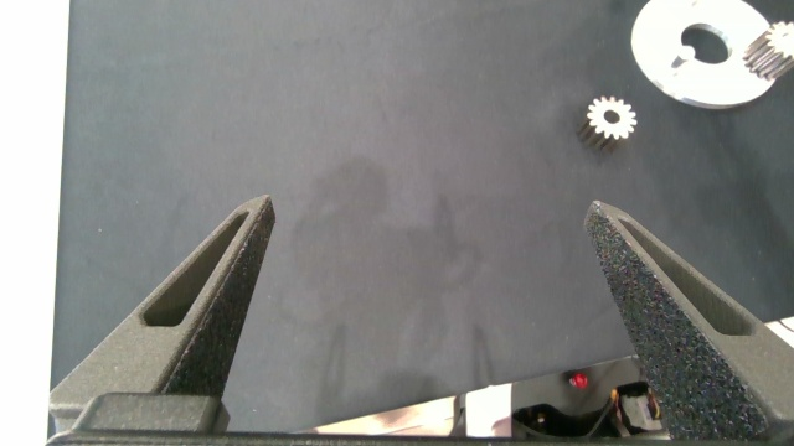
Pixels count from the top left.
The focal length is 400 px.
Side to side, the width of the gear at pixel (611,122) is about 4.0 centimeters.
